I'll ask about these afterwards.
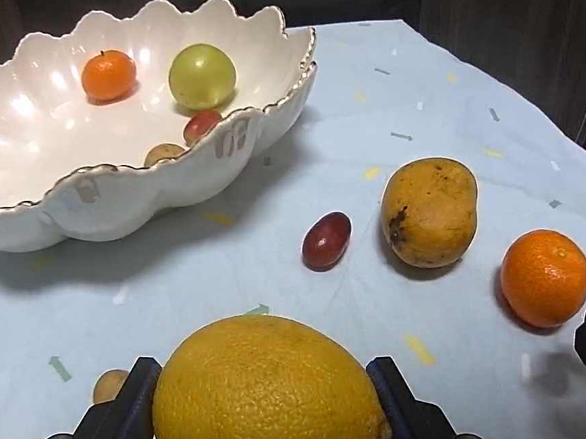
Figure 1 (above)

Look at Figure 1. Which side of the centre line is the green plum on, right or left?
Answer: Left.
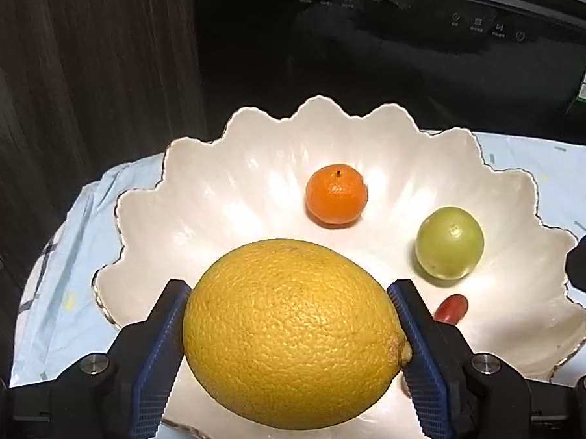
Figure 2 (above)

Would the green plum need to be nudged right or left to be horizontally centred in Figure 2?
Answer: Left.
